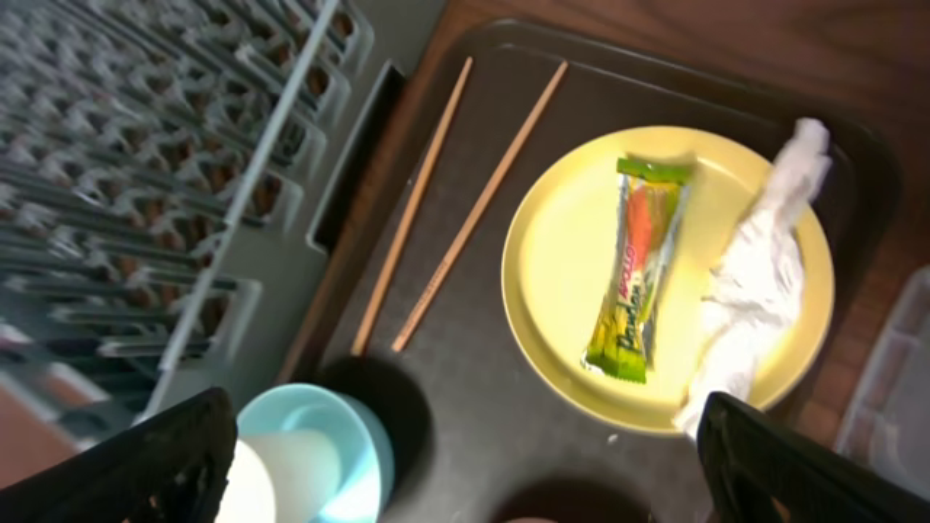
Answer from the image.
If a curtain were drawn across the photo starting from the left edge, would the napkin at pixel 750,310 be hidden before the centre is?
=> no
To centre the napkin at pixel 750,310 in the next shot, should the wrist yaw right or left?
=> right
